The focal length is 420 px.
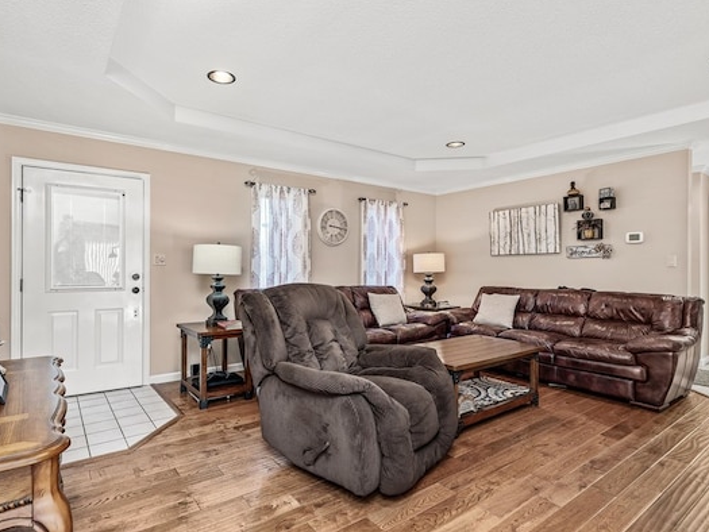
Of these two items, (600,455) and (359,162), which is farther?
(359,162)

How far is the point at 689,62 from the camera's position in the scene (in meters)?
2.76

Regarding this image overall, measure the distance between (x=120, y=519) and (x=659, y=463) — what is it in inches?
115

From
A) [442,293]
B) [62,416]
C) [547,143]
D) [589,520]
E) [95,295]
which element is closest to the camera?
[62,416]

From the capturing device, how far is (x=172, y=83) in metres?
2.93

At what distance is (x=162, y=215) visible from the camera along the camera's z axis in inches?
157

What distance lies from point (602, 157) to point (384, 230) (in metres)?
2.66

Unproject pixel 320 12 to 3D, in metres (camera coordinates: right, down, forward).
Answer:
(-0.18, -1.31, 2.13)

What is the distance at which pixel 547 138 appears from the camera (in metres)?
4.40

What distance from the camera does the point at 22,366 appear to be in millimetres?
1982

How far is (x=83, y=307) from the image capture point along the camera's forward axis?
11.8ft

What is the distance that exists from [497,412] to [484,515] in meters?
1.32

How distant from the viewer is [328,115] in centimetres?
363

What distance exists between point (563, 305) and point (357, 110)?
121 inches

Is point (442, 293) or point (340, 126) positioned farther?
point (442, 293)

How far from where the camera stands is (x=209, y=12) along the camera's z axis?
6.93 feet

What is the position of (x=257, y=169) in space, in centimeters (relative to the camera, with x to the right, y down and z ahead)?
(-109, -108, 462)

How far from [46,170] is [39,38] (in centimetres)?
164

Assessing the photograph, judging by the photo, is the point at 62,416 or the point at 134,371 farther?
the point at 134,371

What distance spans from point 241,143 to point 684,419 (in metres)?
4.36

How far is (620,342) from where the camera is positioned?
401 cm

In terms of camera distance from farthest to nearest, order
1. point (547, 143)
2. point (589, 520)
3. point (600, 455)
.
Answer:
point (547, 143) → point (600, 455) → point (589, 520)

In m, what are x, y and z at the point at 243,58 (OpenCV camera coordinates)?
(-0.70, -1.31, 2.60)
